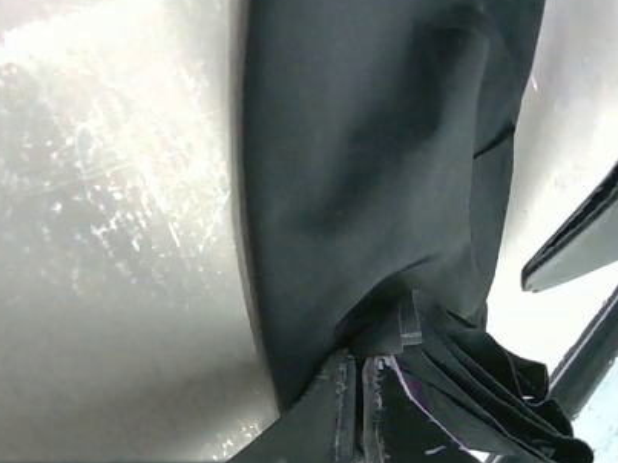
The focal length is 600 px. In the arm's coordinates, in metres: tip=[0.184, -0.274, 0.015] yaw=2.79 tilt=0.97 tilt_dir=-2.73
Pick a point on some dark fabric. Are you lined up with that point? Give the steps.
Dark fabric: pixel (394, 23)
Spot straight below the gripper: (338, 354)
Gap right in the picture ~ 0.008 m
Gap up in the picture ~ 0.079 m
Picture right, in the arm's axes = (cos(yaw), sin(yaw)) = (cos(2.79), sin(2.79)) = (-0.939, 0.344)
Picture up, in the arm's axes = (-sin(yaw), cos(yaw)) = (-0.344, -0.939)
Move = gap right * picture right + gap up * picture up = 0.008 * (-0.939, 0.344) + 0.079 * (-0.344, -0.939) = (-0.035, -0.071) m
Goal = tip + move = (0.184, -0.274) + (-0.035, -0.071) = (0.149, -0.345) m
Distance to move = sqrt((-0.035)**2 + (-0.071)**2) = 0.079 m
Lined up (within 0.02 m)? 0.079 >= 0.02, so no
